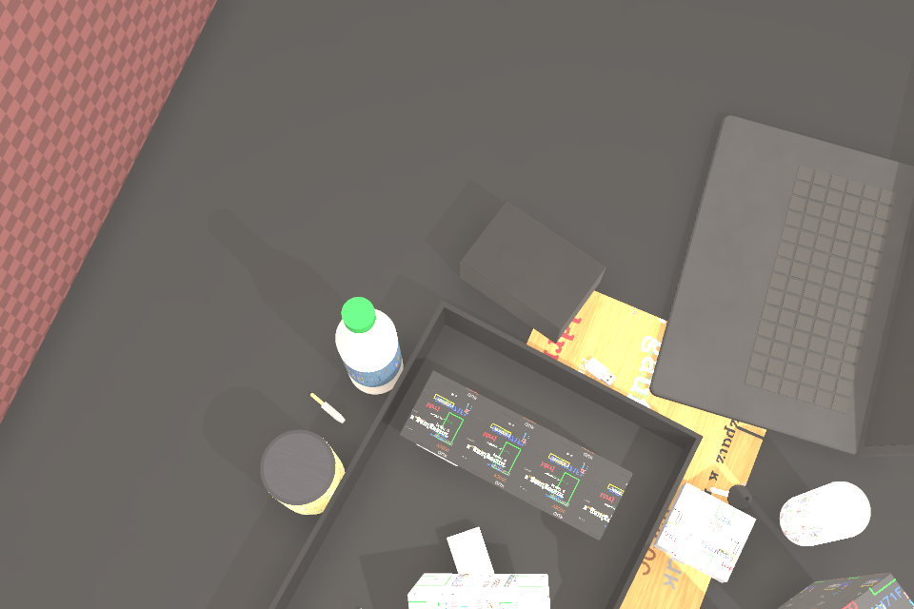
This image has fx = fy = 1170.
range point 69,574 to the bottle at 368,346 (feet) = 1.4
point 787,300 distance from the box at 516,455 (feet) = 1.2
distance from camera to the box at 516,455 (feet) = 3.7
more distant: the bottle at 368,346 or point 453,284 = point 453,284
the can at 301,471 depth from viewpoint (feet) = 3.7
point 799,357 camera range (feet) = 4.1
